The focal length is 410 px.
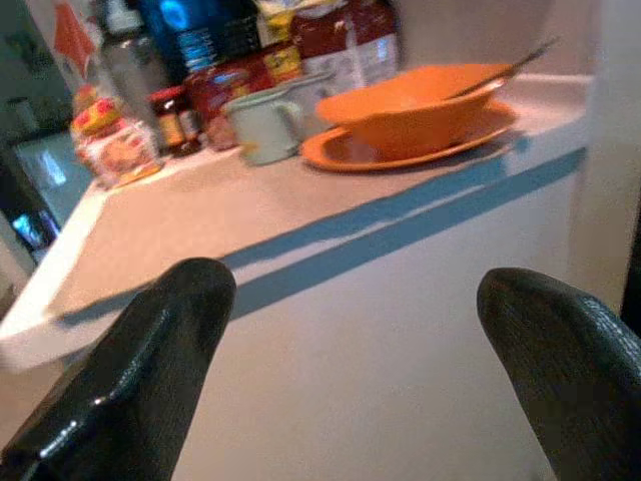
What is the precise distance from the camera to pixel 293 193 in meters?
0.41

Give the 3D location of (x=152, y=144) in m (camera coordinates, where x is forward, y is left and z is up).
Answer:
(0.612, 0.260, 0.145)

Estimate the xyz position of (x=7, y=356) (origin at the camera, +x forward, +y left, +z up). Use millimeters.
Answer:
(298, 234, -85)

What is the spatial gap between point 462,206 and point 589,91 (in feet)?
0.57

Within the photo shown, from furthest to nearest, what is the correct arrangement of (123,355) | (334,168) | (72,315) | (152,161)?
(152,161), (334,168), (72,315), (123,355)

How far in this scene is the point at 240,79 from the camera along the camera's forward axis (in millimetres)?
607

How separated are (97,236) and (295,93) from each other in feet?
1.01

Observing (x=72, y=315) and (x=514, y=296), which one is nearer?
(x=514, y=296)

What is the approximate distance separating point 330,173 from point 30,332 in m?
0.29

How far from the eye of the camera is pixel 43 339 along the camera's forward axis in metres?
0.30

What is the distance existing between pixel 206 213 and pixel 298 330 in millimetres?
159

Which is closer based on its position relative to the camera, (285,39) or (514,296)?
(514,296)

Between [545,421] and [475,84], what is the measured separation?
0.39m

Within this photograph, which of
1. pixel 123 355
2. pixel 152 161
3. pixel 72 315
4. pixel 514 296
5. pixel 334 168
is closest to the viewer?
pixel 123 355

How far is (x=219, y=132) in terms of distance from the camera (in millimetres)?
626

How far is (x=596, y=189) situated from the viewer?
1.485 ft

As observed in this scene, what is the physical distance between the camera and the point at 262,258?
1.090ft

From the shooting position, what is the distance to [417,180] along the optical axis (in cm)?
36.0

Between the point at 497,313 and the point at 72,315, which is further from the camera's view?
the point at 72,315

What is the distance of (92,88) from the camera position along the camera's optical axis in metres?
0.58

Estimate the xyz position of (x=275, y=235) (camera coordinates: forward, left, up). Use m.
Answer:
(0.334, 0.040, 0.004)

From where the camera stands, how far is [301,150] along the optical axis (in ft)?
1.55

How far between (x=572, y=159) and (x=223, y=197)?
376 mm
